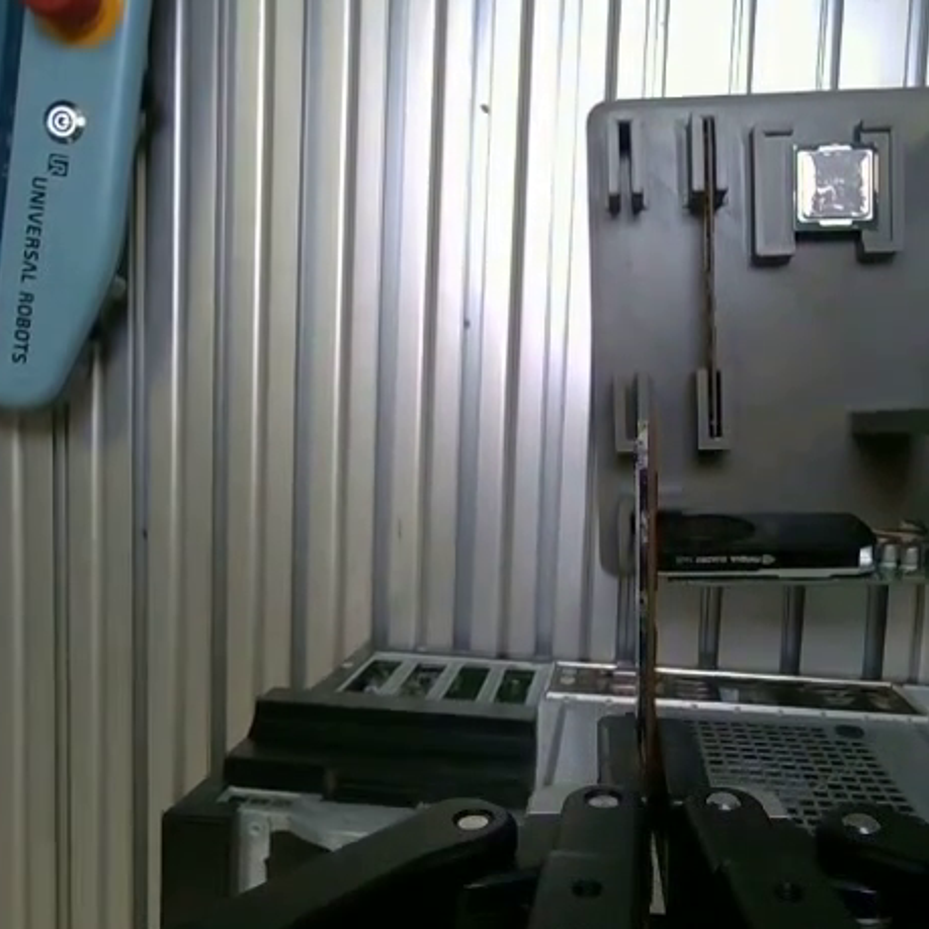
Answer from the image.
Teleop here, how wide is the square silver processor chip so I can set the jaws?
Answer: Around 3.4 centimeters, I'd say.
